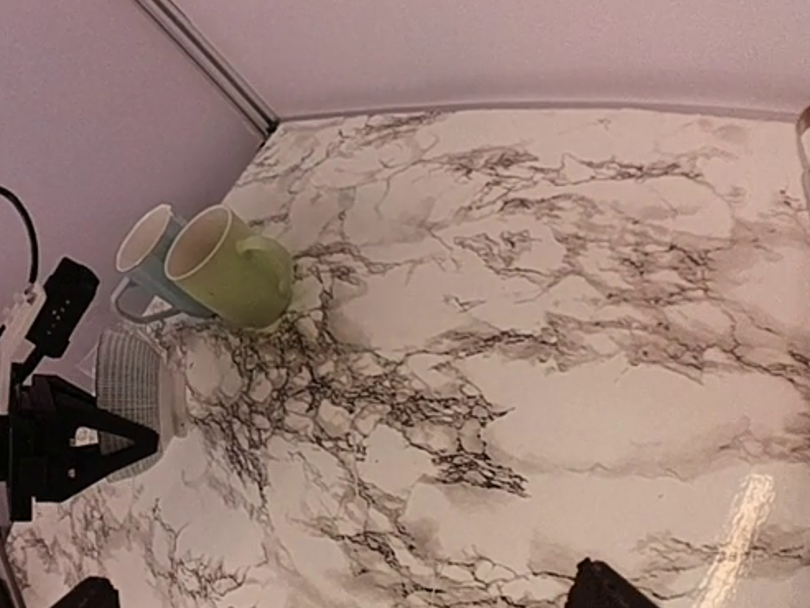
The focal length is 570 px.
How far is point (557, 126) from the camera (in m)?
0.448
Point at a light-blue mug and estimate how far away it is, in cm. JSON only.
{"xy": [144, 246], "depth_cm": 54.6}
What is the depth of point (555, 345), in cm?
34.4
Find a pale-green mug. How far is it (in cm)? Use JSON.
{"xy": [232, 269], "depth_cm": 47.0}
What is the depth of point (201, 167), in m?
0.798
